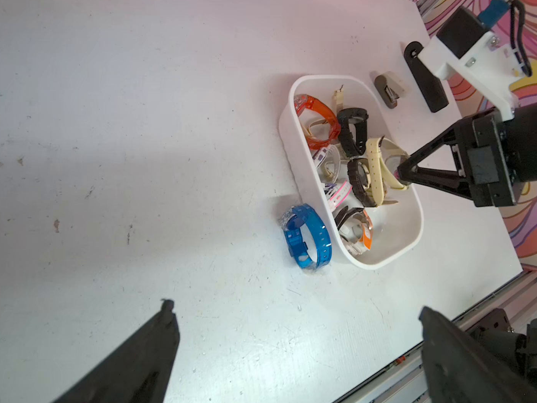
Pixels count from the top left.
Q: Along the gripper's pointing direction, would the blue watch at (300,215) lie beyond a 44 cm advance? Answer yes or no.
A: No.
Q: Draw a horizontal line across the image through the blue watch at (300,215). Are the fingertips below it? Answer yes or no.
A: Yes.
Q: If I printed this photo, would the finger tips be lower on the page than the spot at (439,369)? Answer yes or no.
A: No.
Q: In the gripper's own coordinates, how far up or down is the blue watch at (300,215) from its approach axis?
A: 7.8 cm down.
